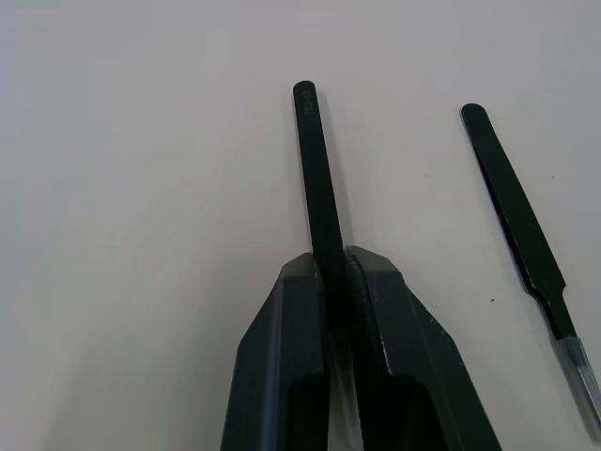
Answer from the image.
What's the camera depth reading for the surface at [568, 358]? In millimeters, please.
86 mm.
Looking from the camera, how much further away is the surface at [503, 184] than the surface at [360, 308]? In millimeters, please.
36 mm.
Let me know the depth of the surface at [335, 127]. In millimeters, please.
124 mm.
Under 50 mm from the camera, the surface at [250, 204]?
Nope.
